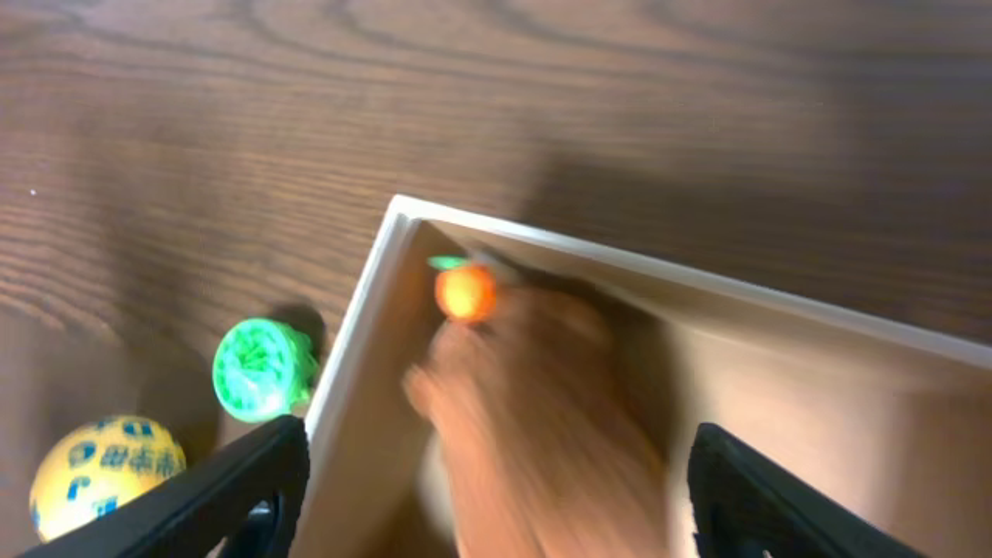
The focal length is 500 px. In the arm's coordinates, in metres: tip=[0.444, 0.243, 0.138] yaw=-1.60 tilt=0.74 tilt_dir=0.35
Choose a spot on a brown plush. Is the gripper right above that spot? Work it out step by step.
Brown plush: at (552, 462)
Where the gripper would land: (561, 439)
Gap right in the image ≈ -0.002 m
Gap up in the image ≈ -0.007 m
Image right, in the arm's axes = (cos(yaw), sin(yaw)) = (cos(-1.60), sin(-1.60)) = (-0.029, -1.000)
Image up, in the arm's axes = (-sin(yaw), cos(yaw)) = (1.000, -0.029)
Move = gap right × image right + gap up × image up = -0.002 × (-0.029, -1.000) + (-0.007) × (1.000, -0.029) = (-0.007, 0.002) m
Target = tip + move = (0.444, 0.243) + (-0.007, 0.002) = (0.437, 0.245) m
Length of the move = √((-0.007)² + 0.002²) = 0.007 m
Lined up (within 0.02 m)? 0.007 < 0.02, so yes
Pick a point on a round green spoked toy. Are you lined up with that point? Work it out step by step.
Round green spoked toy: at (264, 361)
Where the gripper would land: (561, 439)
Gap right in the image ≈ -0.164 m
Gap up in the image ≈ 0.030 m
Image right, in the arm's axes = (cos(yaw), sin(yaw)) = (cos(-1.60), sin(-1.60)) = (-0.029, -1.000)
Image up, in the arm's axes = (-sin(yaw), cos(yaw)) = (1.000, -0.029)
Move = gap right × image right + gap up × image up = -0.164 × (-0.029, -1.000) + 0.030 × (1.000, -0.029) = (0.035, 0.163) m
Target = tip + move = (0.444, 0.243) + (0.035, 0.163) = (0.479, 0.406) m
Length of the move = √(0.035² + 0.163²) = 0.167 m
Lined up (within 0.02 m)? 0.167 ≥ 0.02, so no
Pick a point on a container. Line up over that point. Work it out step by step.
Container: at (853, 392)
Where the gripper would land: (561, 439)
Gap right in the image ≈ 0.104 m
Gap up in the image ≈ 0.016 m
Image right, in the arm's axes = (cos(yaw), sin(yaw)) = (cos(-1.60), sin(-1.60)) = (-0.029, -1.000)
Image up, in the arm's axes = (-sin(yaw), cos(yaw)) = (1.000, -0.029)
Move = gap right × image right + gap up × image up = 0.104 × (-0.029, -1.000) + 0.016 × (1.000, -0.029) = (0.013, -0.104) m
Target = tip + move = (0.444, 0.243) + (0.013, -0.104) = (0.457, 0.139) m
Length of the move = √(0.013² + (-0.104)²) = 0.105 m
Lined up already (within 0.02 m)? 0.105 ≥ 0.02, so no
